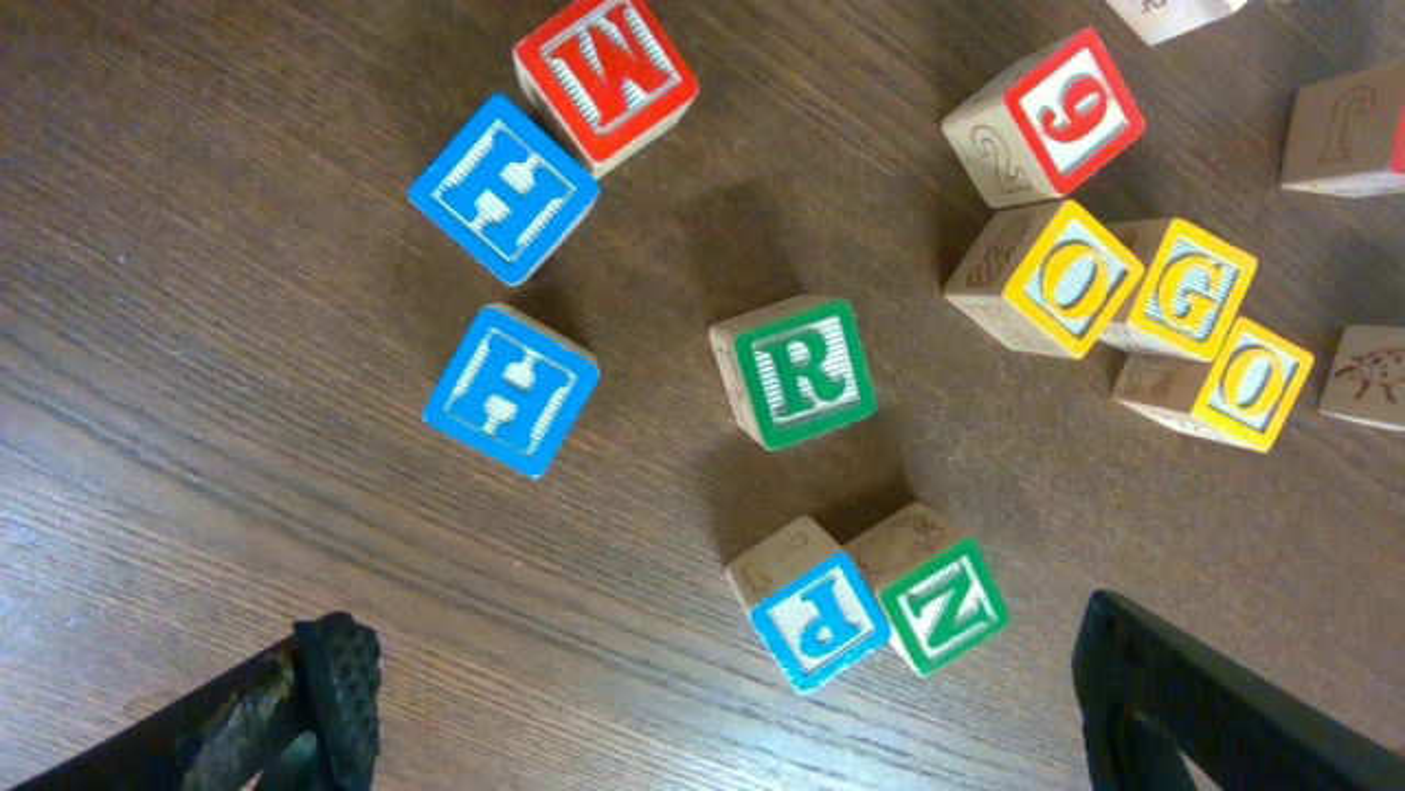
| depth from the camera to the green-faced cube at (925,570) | 18.7 centimetres |
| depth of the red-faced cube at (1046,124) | 17.4 centimetres |
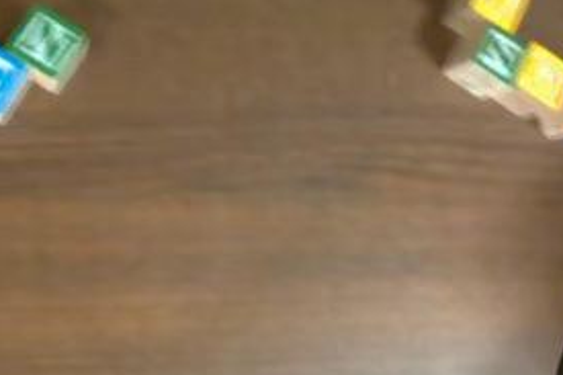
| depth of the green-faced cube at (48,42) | 33.7 centimetres |
